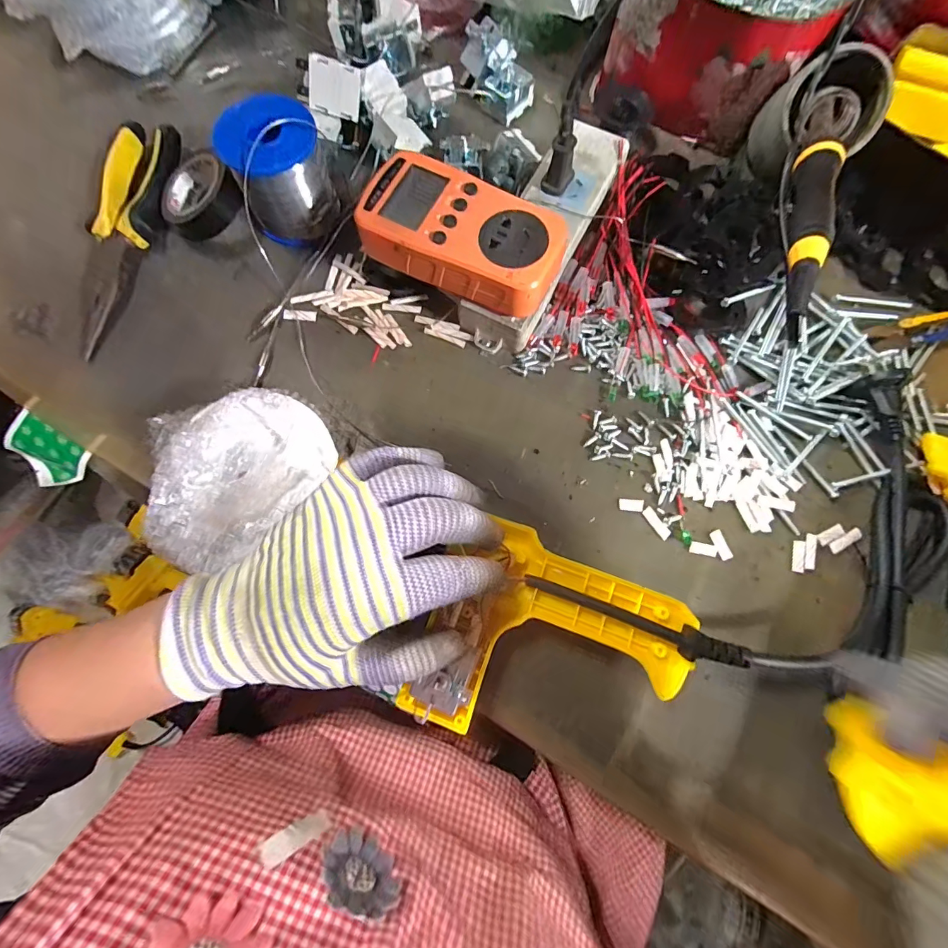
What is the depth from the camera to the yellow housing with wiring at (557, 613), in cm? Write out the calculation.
Edge pixels: (465, 601), (670, 701)
Physical size across the view ≈ 13.0 cm
Size in the image = √((670 − 465)² + (701 − 601)²) = 228 px
Focal length ≈ 430 px
Distance from the camera = focal length × physical size ÷ size in the image = 430 × 13.0 ÷ 228 = 24.5 cm
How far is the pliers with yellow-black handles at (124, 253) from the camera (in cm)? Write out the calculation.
Edge pixels: (141, 126), (85, 361)
Physical size across the view ≈ 18.2 cm
Size in the image = √((141 − 85)² + (361 − 126)²) = 242 px
Distance from the camera = focal length × physical size ÷ size in the image = 430 × 18.2 ÷ 242 = 32.3 cm
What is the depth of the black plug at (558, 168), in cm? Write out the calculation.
Edge pixels: (572, 131), (552, 196)
Physical size across the view ≈ 4.7 cm
Size in the image = √((572 − 552)² + (196 − 131)²) = 68 px
Distance from the camera = focal length × physical size ÷ size in the image = 430 × 4.7 ÷ 68 = 29.7 cm
